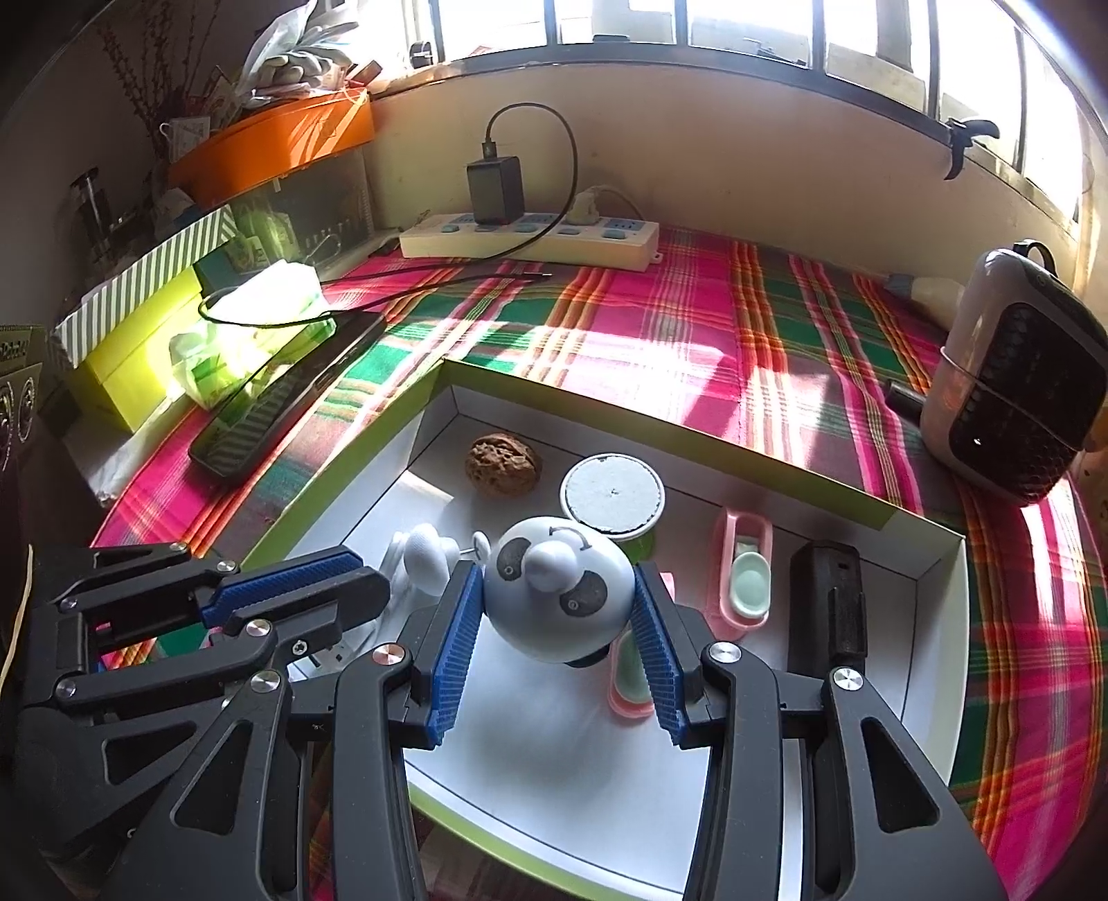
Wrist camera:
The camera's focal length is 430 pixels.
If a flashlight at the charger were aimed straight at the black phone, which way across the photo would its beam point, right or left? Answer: left
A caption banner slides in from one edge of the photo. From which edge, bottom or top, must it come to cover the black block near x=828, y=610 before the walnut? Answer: bottom
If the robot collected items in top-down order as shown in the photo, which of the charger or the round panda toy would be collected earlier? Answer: the charger
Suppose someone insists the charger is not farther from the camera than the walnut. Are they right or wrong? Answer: wrong
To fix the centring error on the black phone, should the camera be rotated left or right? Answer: left
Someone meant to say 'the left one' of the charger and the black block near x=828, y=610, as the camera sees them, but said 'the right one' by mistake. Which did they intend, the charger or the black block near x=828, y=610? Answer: the charger
